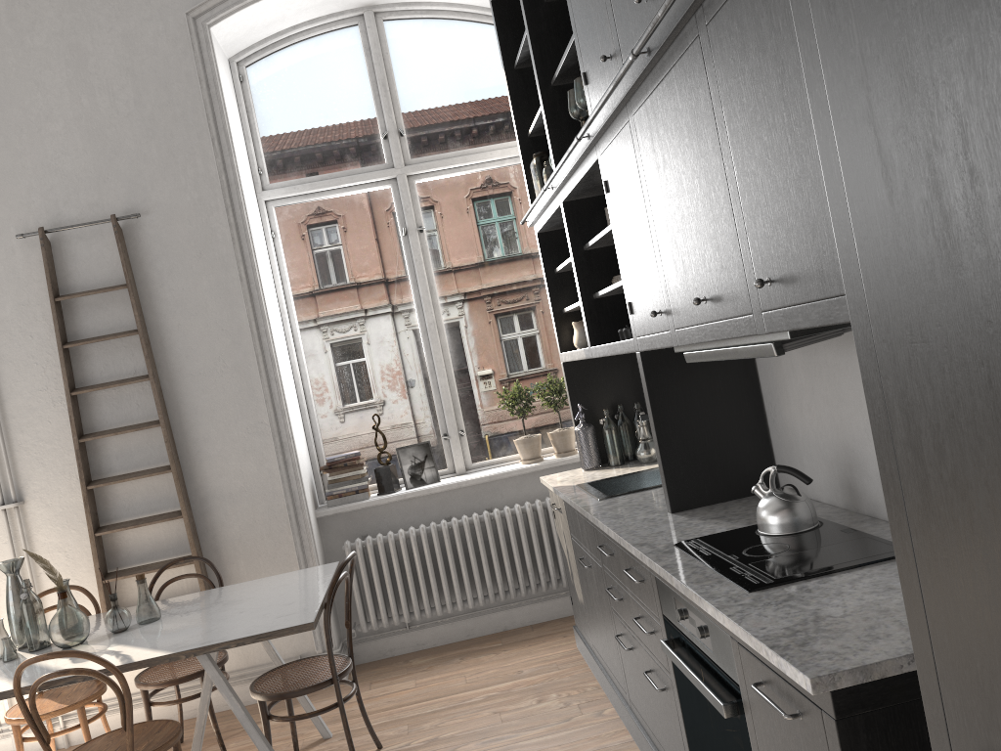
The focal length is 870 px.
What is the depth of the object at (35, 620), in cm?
369.2
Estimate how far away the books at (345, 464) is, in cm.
522.9
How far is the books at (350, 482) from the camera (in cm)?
523.6
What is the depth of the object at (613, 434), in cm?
450.8
